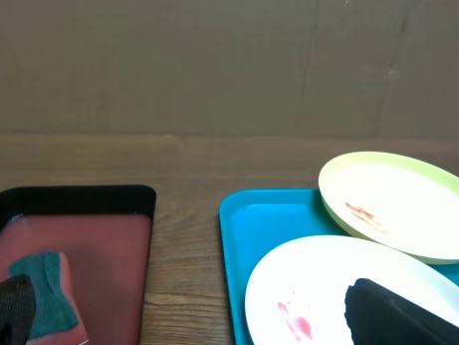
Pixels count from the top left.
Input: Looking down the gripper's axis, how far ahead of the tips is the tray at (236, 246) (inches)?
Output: 8.1 in
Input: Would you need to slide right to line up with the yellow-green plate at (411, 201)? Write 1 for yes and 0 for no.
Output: 1
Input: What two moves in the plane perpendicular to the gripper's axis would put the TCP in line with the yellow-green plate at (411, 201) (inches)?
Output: right: 10.8 in, down: 5.2 in
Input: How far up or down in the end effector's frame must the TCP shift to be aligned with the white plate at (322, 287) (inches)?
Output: down: 5.7 in
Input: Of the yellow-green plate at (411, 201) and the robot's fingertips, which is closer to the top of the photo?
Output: the yellow-green plate at (411, 201)
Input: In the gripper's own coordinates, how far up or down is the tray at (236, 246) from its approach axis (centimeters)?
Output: down: 14.4 cm
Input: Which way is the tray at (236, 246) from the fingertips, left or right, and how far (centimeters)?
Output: right: 4.7 cm
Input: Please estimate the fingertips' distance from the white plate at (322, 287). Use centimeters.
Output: 23.8 cm
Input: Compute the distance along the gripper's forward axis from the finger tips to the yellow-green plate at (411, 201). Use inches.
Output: 10.9 in
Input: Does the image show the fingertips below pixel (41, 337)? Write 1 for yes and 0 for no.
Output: 0
